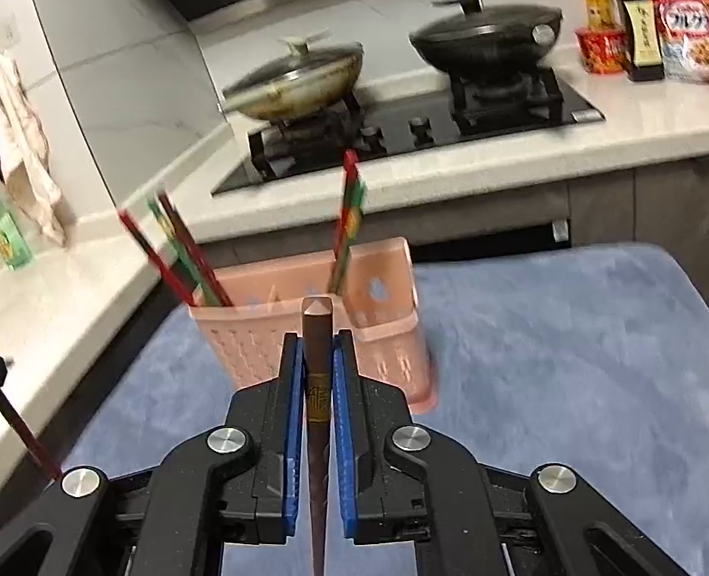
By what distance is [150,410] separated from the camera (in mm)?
501

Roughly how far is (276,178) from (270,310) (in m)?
0.567

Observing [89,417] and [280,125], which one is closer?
[89,417]

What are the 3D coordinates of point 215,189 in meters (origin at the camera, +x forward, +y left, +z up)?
(0.896, 0.277, 0.194)

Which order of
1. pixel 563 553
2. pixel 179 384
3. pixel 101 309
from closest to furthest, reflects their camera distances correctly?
pixel 563 553, pixel 179 384, pixel 101 309

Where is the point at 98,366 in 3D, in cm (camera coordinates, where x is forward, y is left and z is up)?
(59.5, 36.0, -12.1)

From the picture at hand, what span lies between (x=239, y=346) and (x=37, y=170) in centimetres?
70.4

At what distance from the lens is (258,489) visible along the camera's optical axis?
0.236ft

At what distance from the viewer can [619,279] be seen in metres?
0.473

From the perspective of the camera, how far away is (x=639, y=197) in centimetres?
66.3

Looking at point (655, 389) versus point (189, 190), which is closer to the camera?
point (655, 389)

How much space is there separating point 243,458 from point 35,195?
968mm

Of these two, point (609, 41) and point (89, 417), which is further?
point (609, 41)

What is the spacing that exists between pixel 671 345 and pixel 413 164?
49.7 cm

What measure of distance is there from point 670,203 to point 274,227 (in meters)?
0.689

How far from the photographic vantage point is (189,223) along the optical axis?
0.818 meters

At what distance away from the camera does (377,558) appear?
309mm

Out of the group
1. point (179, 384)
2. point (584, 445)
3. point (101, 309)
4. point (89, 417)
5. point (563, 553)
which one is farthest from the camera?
point (101, 309)

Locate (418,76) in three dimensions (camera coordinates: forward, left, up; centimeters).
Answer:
(112.4, -17.5, 54.3)

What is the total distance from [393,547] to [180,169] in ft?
3.217

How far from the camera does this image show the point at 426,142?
802 millimetres

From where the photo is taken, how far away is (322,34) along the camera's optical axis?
1.114m

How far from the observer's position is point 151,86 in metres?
0.957
